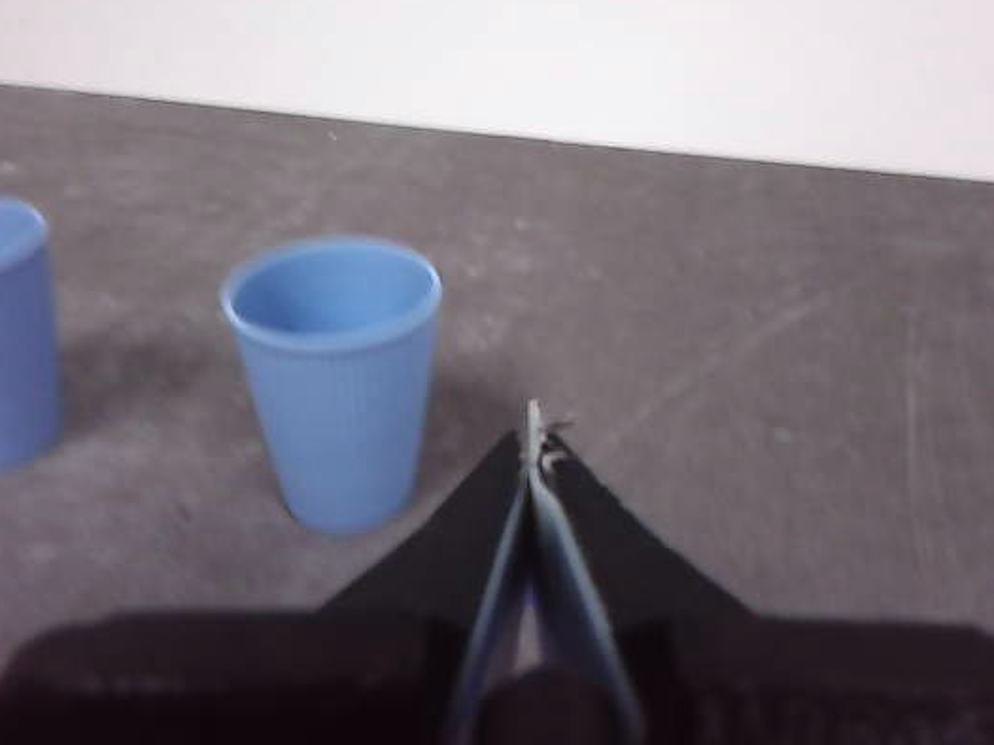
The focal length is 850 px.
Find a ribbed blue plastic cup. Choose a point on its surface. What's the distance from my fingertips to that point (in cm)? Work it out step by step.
Where the fingertips would meet: pixel (532, 452), depth ≈ 13.4 cm
Ribbed blue plastic cup: pixel (331, 314), depth ≈ 37.9 cm
Ahead = object depth − fingertip depth = 37.9 − 13.4 = 24.5 cm
Right of the fingertips ≈ -8.9 cm
Down from the fingertips ≈ -1.4 cm
Total distance = √(ahead² + right² + down²) = √(24.5² + (-8.9)² + (-1.4)²) = 26.1 cm
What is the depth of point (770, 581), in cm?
34.6
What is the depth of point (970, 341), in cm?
51.0
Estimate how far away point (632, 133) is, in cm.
78.2
